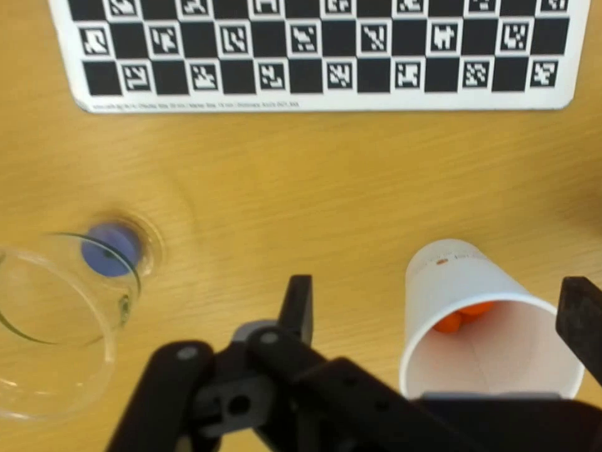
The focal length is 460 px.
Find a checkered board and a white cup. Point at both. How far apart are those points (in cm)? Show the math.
Checkered board: at (163, 55), depth ≈ 26.6 cm
White cup: at (506, 355), depth ≈ 27.7 cm
Offset across the image ≈ 26.8 cm
Depth offset = 27.7 - 26.6 = 1.1 cm
Distance = √(offset across the image² + depth offset²) = √(26.8² + 1.1²) = 26.8 cm
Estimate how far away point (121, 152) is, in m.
0.29
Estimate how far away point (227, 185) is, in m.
0.30
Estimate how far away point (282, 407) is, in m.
0.12
